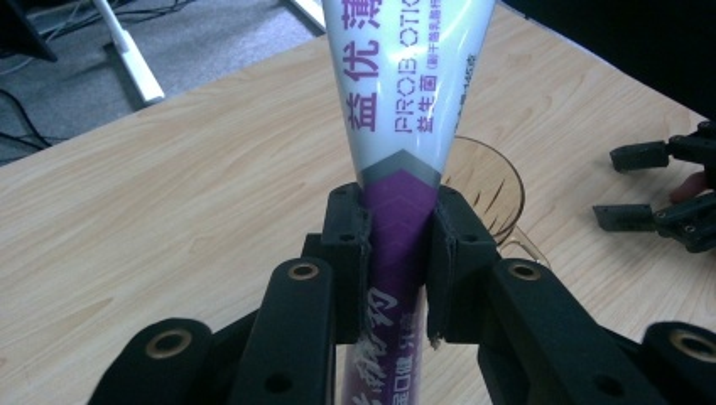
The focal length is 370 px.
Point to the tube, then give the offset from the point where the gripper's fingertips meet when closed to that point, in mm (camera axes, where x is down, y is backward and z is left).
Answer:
[397, 108], offset (-28, 32, 1)

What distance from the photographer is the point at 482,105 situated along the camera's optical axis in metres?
0.40

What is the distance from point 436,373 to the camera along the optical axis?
0.25 m

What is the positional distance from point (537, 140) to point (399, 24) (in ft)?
1.12

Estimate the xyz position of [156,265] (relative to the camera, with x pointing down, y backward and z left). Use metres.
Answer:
(0.050, -0.292, 0.161)

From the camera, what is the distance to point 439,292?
0.08m

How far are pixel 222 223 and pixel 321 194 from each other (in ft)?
0.29

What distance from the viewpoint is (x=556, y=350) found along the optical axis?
53 millimetres

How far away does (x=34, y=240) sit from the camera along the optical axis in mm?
304

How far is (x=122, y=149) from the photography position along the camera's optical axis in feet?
1.19

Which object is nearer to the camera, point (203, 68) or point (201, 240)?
point (201, 240)

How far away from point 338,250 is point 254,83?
389 millimetres

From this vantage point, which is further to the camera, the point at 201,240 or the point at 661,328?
the point at 201,240

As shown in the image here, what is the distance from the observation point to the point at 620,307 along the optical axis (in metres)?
0.27

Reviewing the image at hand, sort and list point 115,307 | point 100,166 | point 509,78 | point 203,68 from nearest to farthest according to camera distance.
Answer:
1. point 115,307
2. point 100,166
3. point 509,78
4. point 203,68

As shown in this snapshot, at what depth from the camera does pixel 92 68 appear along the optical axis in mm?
1369

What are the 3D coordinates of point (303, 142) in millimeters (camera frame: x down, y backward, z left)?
(-60, -367, 55)
